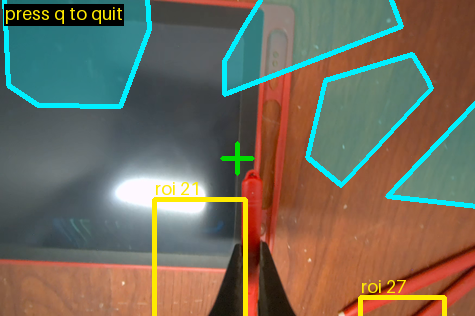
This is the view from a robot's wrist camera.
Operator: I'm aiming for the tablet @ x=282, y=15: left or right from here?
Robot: right
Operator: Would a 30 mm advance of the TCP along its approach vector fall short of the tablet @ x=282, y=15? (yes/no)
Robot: yes
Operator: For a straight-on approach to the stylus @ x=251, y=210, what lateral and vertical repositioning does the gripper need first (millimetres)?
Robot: 2 mm to the left, 30 mm up
